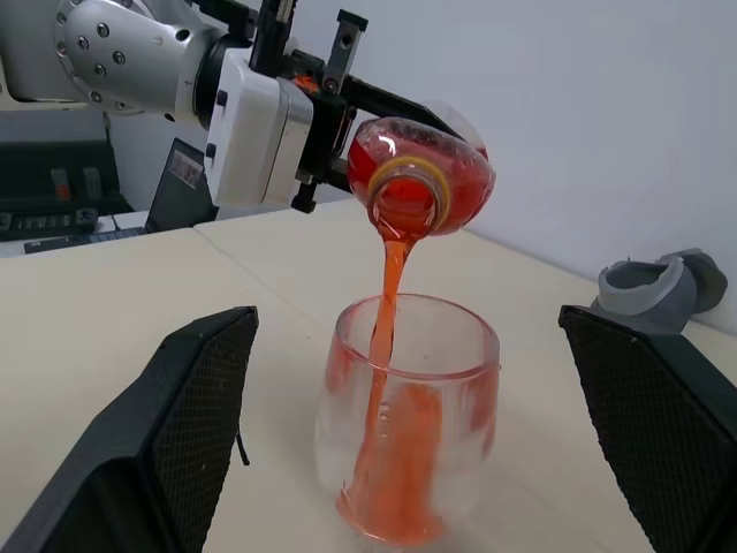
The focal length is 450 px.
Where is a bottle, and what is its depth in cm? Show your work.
Position in the image: (420, 181)
Endpoints: (398, 238), (434, 129)
Size in the image = √((434 - 398)² + (238 - 129)²) = 115 px
Real size ≈ 4.7 cm
Distance from the camera = focal length × real size / size in the image = 450 × 4.7 / 115 = 18.4 cm
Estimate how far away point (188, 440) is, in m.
0.07
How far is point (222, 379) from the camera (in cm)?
8.0
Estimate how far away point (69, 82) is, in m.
0.21
